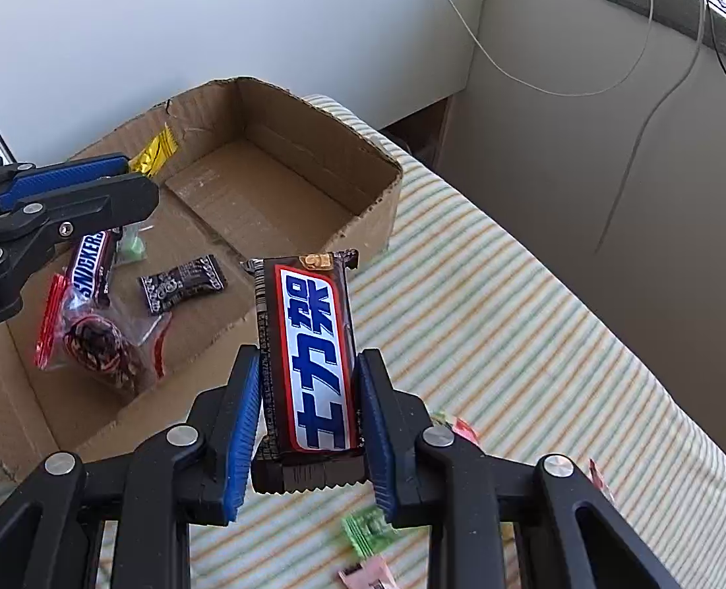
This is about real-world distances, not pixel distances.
**Kindly provide the distance between pixel (351, 336) and pixel (209, 386).**
The distance separating pixel (351, 336) and pixel (209, 386) is roughly 0.100 m.

**For this photo, is pixel (439, 459) or pixel (209, 386) closer to the camera?**
In the depth comparison of pixel (439, 459) and pixel (209, 386), the closer one is pixel (439, 459).

**Identify whichever of pixel (579, 281) and pixel (353, 521) lies farther from the camera.**
When pixel (579, 281) and pixel (353, 521) are compared by camera distance, the farther is pixel (579, 281).

**Report the depth value at pixel (541, 443).**
From the lens, pixel (541, 443) is about 0.201 m away.

**Pixel (351, 336) is how far from the camera?**
Seen from the camera, pixel (351, 336) lies at a depth of 0.115 m.

**Work out how far pixel (481, 181) is from the camera's viewpoint.**
Pixel (481, 181) lies at roughly 0.677 m from the camera.

**I need the actual distance from pixel (579, 281) to pixel (481, 181), not the on-screen one.**
Straight-line distance, pixel (579, 281) to pixel (481, 181): 0.244 m.

**Pixel (353, 521) to pixel (541, 443), how far?**
Measured point to point, pixel (353, 521) and pixel (541, 443) are 0.108 m apart.

